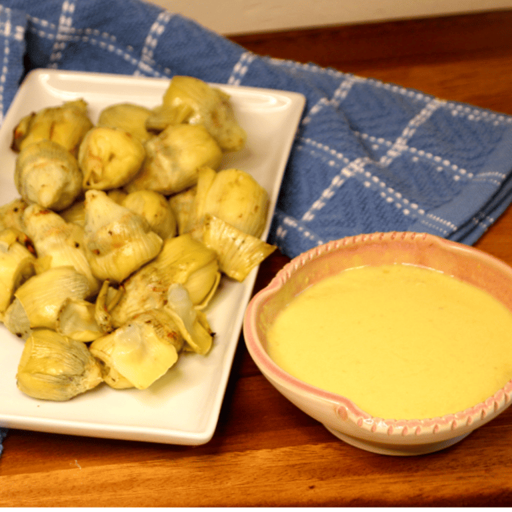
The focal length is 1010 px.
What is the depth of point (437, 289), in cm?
41.3
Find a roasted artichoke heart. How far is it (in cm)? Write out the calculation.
Pixel: (167, 273)
Opposite edges: (111, 311), (215, 253)
Apparent size = √((215 - 111)² + (311 - 253)²) = 119 px
Real size ≈ 5.2 cm
Depth = focal length · real size / apparent size = 1010 · 5.2 / 119 = 44.1 cm
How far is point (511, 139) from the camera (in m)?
0.526
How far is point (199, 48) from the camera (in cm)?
57.4
